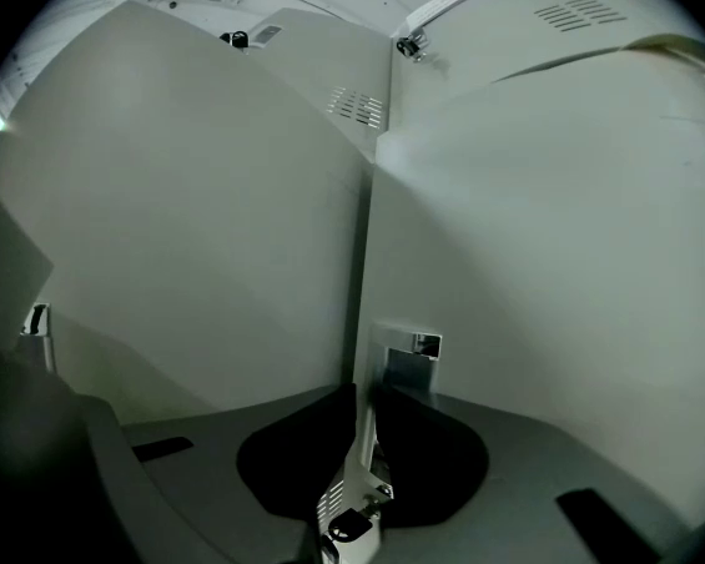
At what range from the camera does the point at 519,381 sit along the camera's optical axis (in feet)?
0.193

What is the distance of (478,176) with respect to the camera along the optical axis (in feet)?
0.281

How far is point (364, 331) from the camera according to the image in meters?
0.112

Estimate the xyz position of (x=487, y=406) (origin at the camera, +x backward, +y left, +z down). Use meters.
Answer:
(-0.065, -0.062, 0.058)

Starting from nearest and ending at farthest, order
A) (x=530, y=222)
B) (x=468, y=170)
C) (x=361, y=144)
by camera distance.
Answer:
(x=530, y=222), (x=468, y=170), (x=361, y=144)

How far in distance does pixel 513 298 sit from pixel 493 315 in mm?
12

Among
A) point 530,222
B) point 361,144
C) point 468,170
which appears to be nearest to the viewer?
point 530,222

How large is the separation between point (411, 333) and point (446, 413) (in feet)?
0.147

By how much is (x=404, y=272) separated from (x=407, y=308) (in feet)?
0.069

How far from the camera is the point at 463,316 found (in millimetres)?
83

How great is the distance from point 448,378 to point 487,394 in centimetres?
2.1

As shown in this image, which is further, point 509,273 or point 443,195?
point 443,195

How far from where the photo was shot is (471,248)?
3.39 inches

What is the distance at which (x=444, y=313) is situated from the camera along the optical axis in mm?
90

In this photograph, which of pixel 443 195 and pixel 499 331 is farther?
pixel 443 195

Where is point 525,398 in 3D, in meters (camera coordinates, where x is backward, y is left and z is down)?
(-0.054, -0.075, 0.051)

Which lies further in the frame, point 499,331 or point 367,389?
point 367,389

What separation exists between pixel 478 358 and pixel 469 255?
0.052 meters

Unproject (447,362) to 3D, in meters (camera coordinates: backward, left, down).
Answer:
(-0.084, -0.048, 0.041)

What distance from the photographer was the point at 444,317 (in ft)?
0.295

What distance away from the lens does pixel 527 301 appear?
0.064 meters

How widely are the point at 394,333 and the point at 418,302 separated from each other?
0.022m

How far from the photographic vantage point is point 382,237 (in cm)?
11.6
